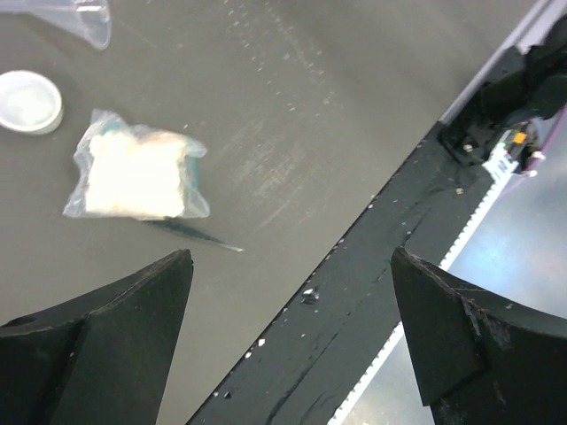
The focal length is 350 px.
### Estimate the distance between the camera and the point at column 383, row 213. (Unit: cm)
39.1

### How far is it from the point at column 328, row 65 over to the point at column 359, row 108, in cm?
5.8

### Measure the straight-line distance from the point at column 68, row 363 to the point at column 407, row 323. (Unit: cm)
10.7

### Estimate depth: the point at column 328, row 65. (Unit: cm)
38.3

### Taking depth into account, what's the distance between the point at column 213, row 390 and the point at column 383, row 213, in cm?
25.2

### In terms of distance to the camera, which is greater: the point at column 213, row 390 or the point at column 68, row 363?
point at column 213, row 390

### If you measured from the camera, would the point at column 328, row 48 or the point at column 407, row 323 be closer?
point at column 407, row 323

